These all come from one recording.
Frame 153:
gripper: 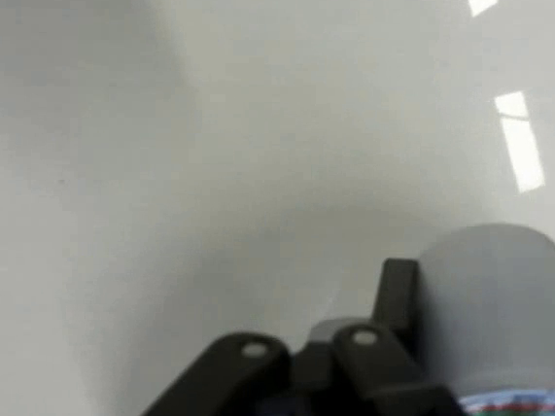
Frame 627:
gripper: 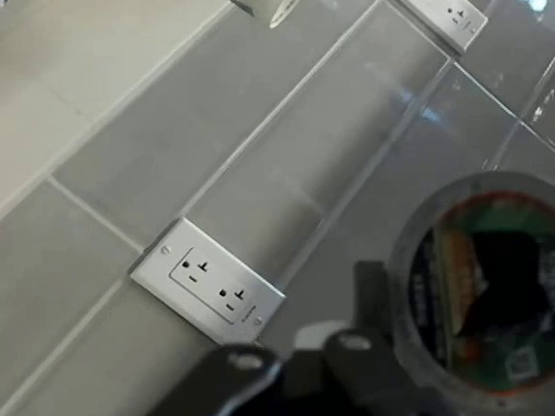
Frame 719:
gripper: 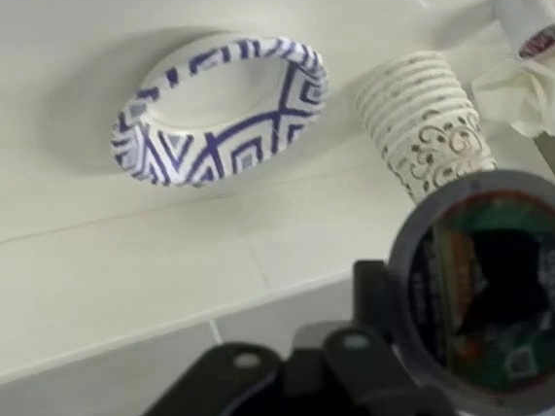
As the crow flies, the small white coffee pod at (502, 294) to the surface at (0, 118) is 37 cm.
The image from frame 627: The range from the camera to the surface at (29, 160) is 56 cm.
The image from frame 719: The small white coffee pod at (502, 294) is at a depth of 14 cm.
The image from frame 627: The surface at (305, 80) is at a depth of 66 cm.
